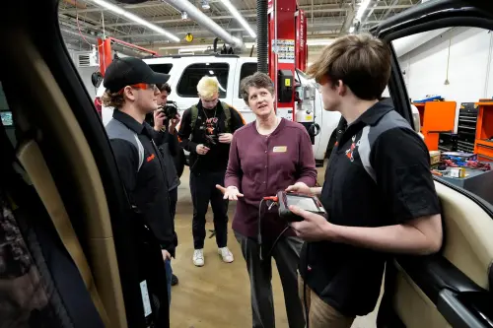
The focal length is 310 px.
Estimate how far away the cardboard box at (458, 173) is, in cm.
270.5
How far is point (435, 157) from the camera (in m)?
3.084
